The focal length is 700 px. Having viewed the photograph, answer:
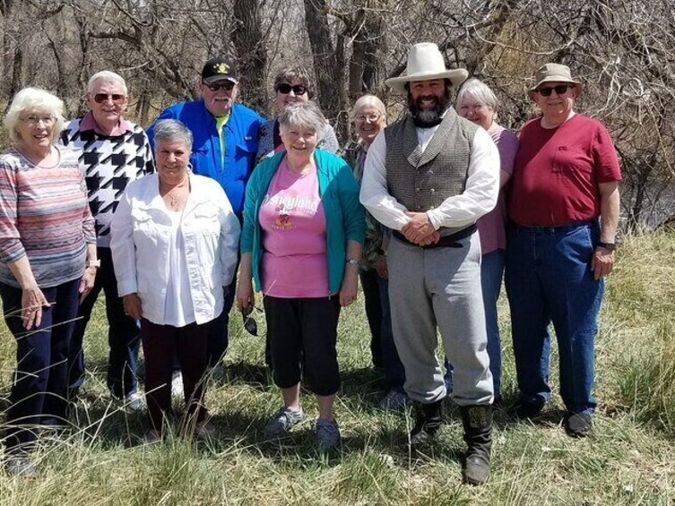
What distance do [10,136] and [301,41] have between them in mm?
5352

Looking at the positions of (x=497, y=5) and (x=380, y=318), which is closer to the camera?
(x=380, y=318)

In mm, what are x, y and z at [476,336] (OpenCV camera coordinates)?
(649, 390, 3299)

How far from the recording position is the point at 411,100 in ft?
11.0

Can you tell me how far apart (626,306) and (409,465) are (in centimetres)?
336

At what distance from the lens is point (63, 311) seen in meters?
3.38

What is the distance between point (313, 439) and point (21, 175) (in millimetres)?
1956

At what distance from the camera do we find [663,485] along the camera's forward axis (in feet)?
10.8

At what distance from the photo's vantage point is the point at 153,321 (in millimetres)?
3538

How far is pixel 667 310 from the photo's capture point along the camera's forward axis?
19.2ft

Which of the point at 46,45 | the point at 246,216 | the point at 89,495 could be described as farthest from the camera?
the point at 46,45

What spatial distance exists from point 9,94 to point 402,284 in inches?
627

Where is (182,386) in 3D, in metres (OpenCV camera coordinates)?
(-0.94, 0.81, 4.27)

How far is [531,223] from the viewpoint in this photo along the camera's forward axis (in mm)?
3719

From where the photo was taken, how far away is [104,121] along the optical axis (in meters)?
3.76

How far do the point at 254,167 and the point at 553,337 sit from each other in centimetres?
274

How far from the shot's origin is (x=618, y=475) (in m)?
3.39

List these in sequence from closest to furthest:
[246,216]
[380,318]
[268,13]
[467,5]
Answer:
[246,216], [380,318], [467,5], [268,13]

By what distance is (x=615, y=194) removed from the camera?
3623mm

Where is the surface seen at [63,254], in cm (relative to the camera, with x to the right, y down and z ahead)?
(-129, 1, 329)

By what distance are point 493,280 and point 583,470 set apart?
40.9 inches

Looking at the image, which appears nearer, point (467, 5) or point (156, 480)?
point (156, 480)

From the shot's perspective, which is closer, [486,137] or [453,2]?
[486,137]
